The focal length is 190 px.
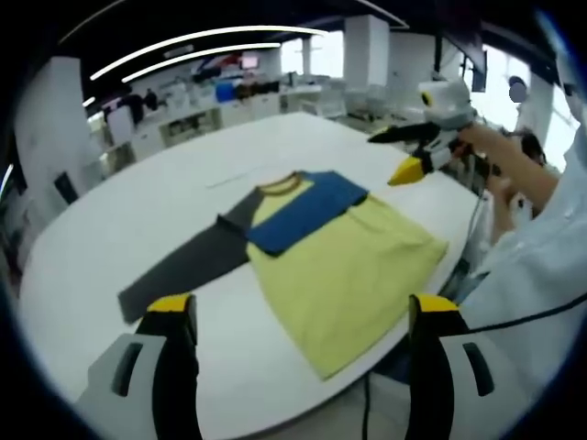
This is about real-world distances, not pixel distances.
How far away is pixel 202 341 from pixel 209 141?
88.5 centimetres

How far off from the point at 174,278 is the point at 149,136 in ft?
7.17

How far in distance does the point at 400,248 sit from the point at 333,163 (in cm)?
37.0

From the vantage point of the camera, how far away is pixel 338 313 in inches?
10.39

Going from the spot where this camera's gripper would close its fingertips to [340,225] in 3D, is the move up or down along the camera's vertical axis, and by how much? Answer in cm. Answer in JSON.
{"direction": "up", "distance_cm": 2.9}

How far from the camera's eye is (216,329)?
242 mm

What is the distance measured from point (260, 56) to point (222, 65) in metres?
1.09

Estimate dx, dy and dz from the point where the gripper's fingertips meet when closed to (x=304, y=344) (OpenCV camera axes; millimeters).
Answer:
(8, 132, 106)

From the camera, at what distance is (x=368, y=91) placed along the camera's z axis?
2907 millimetres

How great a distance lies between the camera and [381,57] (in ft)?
9.38

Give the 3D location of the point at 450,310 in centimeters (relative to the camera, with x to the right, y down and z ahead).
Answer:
(8.0, 5.1, 7.1)

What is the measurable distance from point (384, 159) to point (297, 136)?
39.5 centimetres

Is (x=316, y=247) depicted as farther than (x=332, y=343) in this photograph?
Yes

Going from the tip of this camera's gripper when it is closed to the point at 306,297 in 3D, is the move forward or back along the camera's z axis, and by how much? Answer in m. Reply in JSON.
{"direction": "forward", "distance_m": 0.163}

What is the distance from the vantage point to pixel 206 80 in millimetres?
3886

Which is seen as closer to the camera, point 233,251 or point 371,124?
point 233,251

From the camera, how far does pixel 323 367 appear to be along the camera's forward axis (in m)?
0.20

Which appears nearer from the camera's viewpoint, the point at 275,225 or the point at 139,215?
the point at 275,225

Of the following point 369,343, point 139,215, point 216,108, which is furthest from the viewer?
point 216,108

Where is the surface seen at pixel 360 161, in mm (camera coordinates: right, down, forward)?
(205, -180, 627)

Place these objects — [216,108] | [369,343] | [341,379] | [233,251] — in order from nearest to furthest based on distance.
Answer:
1. [341,379]
2. [369,343]
3. [233,251]
4. [216,108]

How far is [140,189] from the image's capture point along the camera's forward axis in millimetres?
558

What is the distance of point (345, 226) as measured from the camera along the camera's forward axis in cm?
39.9

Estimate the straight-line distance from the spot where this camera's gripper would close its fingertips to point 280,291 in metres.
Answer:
0.19

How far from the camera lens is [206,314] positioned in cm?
25.9

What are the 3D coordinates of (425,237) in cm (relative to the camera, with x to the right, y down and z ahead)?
(26.8, 5.0, 35.7)

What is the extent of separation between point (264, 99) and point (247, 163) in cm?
200.1
